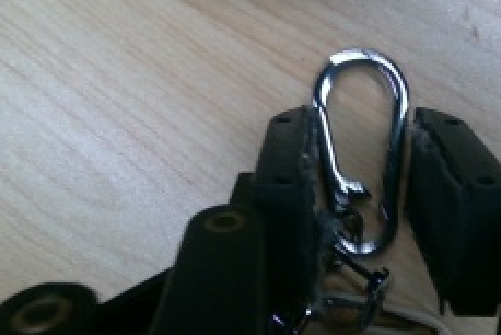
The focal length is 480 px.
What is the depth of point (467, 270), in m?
0.076
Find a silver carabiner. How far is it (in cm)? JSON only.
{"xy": [348, 191], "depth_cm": 9.6}
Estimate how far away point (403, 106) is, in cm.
11.0
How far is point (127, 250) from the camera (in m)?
0.111
